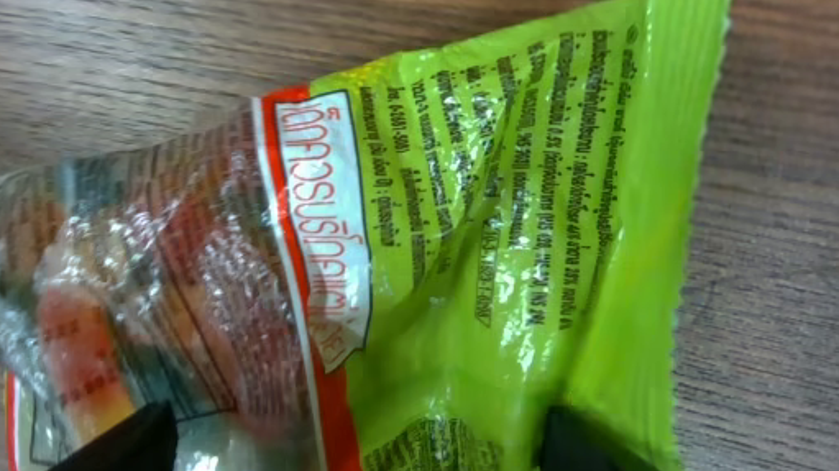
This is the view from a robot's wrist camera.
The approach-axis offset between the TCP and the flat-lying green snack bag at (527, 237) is 12 mm.
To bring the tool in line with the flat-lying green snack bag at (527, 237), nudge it right.
